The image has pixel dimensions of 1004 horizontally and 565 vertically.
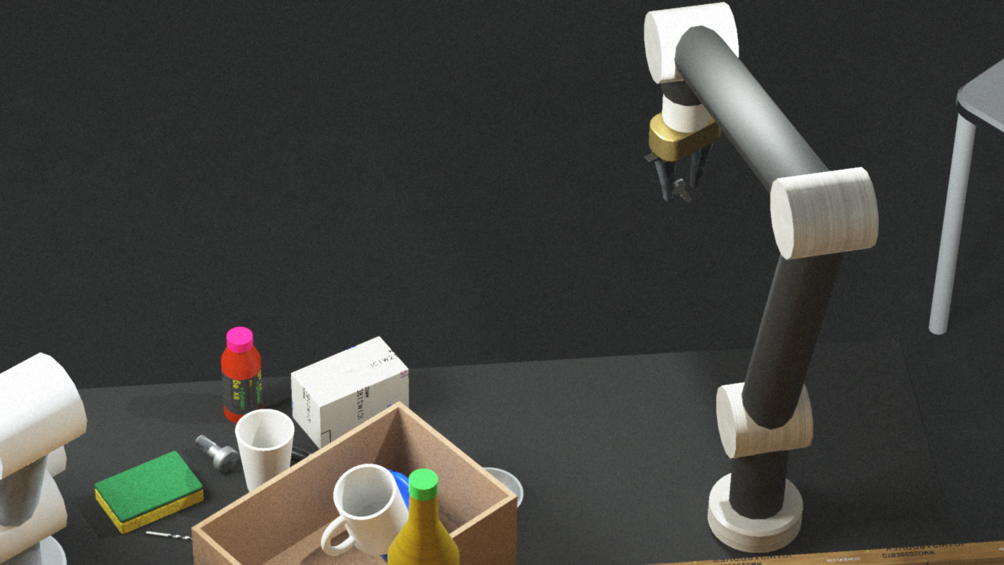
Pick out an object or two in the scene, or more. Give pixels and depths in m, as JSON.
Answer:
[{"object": "mug", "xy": [366, 511], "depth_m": 3.674}, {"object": "box", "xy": [348, 390], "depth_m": 3.838}]

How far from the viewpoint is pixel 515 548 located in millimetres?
3708

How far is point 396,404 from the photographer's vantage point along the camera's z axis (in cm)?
375.5

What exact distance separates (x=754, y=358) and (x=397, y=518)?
42.7cm

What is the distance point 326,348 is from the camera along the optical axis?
5.061 metres

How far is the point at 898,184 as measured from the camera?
536.6 centimetres

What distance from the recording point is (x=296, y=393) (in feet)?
12.690

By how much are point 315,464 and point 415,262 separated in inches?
60.25

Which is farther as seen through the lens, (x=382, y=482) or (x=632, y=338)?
(x=632, y=338)

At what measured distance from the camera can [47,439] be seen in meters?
3.433

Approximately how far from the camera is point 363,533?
11.828 ft

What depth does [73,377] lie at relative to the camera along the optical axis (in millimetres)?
5005

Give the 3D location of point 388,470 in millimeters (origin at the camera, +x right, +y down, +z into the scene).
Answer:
(-128, 212, 3713)

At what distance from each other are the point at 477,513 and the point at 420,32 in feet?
6.694

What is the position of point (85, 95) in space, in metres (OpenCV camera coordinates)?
(-0.694, -0.313, 5.506)

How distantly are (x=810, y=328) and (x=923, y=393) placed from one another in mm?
1582

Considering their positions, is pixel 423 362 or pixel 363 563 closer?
pixel 363 563

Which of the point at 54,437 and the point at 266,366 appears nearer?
the point at 54,437
